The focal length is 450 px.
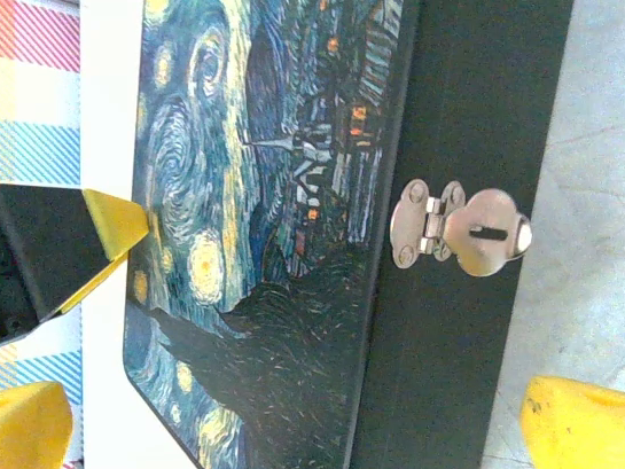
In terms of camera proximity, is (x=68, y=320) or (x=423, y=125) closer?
(x=423, y=125)

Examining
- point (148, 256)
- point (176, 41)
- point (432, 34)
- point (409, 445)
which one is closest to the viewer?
point (432, 34)

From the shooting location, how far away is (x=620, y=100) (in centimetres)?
14.9

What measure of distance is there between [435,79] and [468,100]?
0.016 m

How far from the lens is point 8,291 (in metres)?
0.180

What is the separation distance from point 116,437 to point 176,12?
0.507 m

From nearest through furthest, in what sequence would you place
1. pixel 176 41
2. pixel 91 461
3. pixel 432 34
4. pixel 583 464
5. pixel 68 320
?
1. pixel 583 464
2. pixel 432 34
3. pixel 176 41
4. pixel 91 461
5. pixel 68 320

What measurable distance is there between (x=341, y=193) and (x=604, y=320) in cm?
10.2

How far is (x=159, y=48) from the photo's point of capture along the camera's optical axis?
210 mm

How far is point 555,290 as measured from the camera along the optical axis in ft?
0.539

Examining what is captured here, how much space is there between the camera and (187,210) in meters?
0.190

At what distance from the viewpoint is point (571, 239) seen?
0.525 feet

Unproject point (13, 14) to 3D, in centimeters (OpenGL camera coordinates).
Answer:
(-43.0, 31.7, -61.7)

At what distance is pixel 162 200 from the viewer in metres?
0.210

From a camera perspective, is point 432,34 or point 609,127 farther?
point 609,127

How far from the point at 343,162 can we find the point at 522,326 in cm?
10.3

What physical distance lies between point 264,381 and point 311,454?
1.11 inches

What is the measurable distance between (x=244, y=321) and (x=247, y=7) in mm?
109

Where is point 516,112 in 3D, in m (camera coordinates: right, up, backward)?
(0.063, 0.037, -0.141)

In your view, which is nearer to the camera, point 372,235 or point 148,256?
point 372,235

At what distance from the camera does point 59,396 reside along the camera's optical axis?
0.088 metres

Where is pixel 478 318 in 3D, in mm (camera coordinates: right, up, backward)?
(54, -27, -151)

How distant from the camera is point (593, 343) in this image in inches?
6.13
